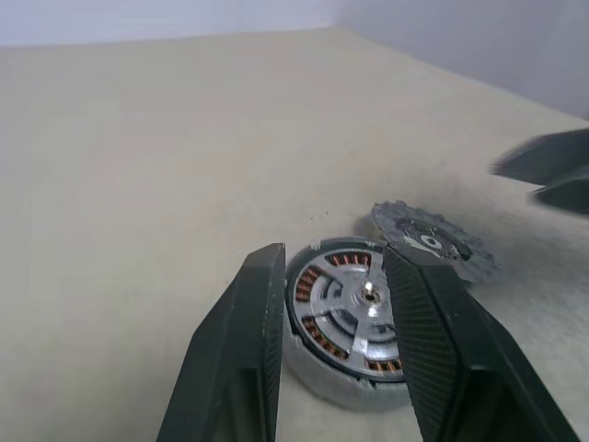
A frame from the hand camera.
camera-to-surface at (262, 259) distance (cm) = 8.8
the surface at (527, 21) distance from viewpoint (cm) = 83.2
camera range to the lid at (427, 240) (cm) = 21.8
